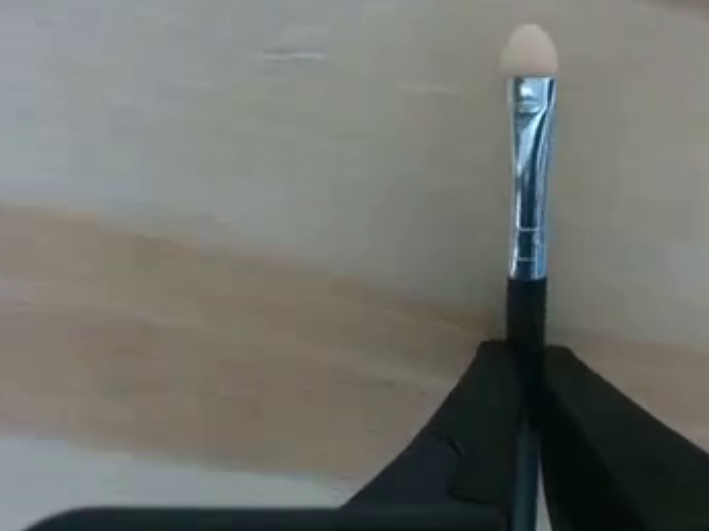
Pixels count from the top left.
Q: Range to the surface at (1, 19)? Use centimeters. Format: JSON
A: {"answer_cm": 10.7}
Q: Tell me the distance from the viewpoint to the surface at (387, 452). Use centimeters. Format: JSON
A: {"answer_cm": 12.1}
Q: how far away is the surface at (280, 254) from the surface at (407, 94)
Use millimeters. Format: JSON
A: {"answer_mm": 33}
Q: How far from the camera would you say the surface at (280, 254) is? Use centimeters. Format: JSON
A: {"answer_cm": 11.3}
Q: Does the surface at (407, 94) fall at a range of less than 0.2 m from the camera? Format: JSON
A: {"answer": true}
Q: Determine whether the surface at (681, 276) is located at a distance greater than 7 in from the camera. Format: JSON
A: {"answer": false}
